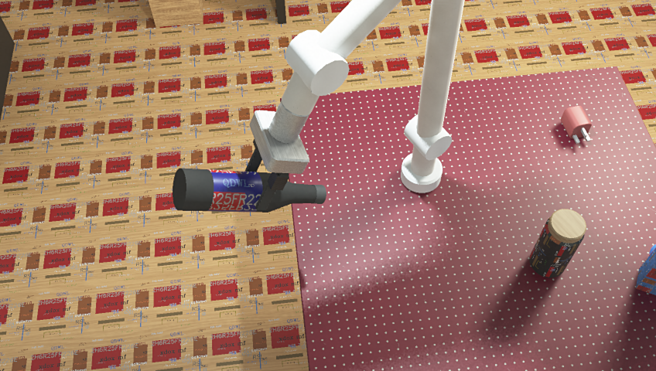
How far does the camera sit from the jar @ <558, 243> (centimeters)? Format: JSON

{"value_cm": 110}

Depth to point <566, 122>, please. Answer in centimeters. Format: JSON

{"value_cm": 136}

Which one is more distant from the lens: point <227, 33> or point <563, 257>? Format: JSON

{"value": "point <227, 33>"}

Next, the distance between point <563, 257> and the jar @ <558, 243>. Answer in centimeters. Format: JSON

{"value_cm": 4}

